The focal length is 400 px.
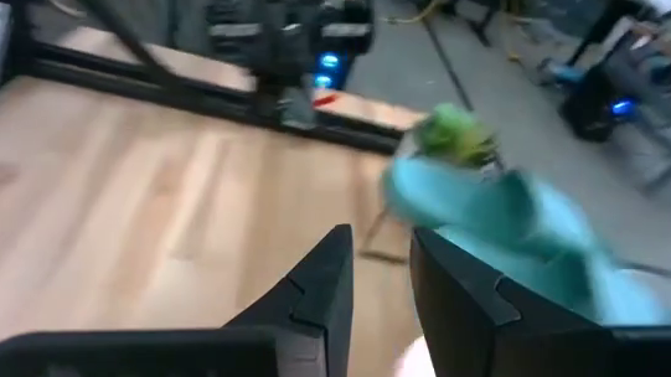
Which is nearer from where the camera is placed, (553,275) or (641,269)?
(553,275)

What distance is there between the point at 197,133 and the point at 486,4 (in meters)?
4.840

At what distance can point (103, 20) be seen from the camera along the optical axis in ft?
1.879

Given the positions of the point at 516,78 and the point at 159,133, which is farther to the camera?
the point at 516,78

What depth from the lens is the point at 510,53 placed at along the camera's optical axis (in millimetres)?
4322

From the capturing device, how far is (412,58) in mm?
3476

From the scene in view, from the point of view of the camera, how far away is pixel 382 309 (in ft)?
1.632

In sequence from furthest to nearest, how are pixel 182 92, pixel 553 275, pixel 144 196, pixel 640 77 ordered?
pixel 640 77 > pixel 182 92 > pixel 144 196 > pixel 553 275

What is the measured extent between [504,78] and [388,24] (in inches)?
48.95

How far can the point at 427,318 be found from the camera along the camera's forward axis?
0.315 feet

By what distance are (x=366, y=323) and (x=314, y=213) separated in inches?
6.82

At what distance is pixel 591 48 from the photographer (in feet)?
13.496

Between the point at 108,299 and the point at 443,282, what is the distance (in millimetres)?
426

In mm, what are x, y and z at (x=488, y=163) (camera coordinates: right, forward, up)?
(214, 555, 36)

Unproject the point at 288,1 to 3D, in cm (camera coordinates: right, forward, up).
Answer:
(-5.0, 42.7, 20.0)

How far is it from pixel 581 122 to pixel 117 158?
3544mm

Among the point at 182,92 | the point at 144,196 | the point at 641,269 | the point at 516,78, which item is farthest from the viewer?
the point at 516,78

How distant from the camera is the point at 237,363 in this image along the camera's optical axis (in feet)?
0.119

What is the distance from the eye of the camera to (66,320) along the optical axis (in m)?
0.391

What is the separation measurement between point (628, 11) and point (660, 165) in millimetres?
1485

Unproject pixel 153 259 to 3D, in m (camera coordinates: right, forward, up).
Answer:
(-0.203, 0.462, -0.079)

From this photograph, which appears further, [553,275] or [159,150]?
[159,150]

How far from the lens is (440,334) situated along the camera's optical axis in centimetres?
8.6
